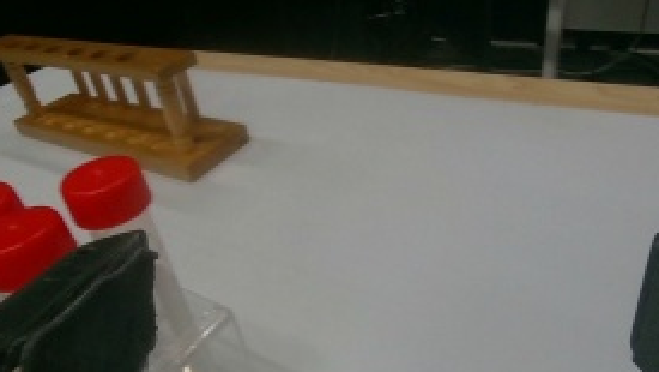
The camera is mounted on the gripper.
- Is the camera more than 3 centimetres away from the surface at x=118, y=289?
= Yes
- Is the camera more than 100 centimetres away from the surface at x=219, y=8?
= Yes
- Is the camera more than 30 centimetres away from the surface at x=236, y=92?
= Yes
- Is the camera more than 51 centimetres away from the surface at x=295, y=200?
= No
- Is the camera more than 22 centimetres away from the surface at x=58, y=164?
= Yes
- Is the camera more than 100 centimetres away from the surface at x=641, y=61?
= Yes
